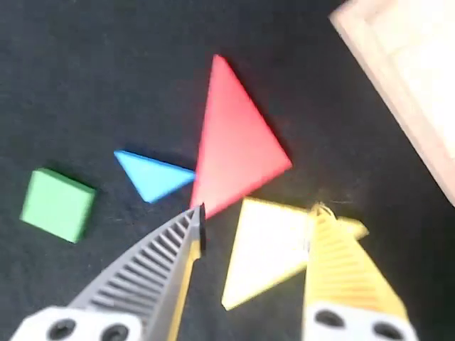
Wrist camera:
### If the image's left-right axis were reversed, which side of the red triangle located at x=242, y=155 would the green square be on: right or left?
right

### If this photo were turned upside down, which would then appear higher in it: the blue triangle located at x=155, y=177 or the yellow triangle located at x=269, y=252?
the yellow triangle

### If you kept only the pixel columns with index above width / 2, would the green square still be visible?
no

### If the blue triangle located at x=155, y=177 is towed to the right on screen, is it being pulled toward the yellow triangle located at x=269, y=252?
yes

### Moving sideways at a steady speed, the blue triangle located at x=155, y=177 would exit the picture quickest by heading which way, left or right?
left

